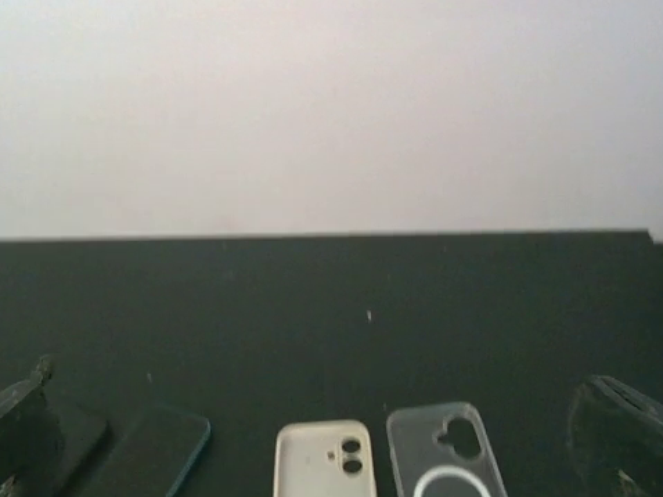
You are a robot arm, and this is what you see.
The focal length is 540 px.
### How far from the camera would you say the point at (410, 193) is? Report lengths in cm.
63.7cm

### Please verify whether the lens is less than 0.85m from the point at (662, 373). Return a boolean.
true

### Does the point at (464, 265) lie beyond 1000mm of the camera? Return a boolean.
false

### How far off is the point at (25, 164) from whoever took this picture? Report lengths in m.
0.666m

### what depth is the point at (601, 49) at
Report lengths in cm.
51.6cm

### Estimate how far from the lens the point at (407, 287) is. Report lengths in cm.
59.3cm

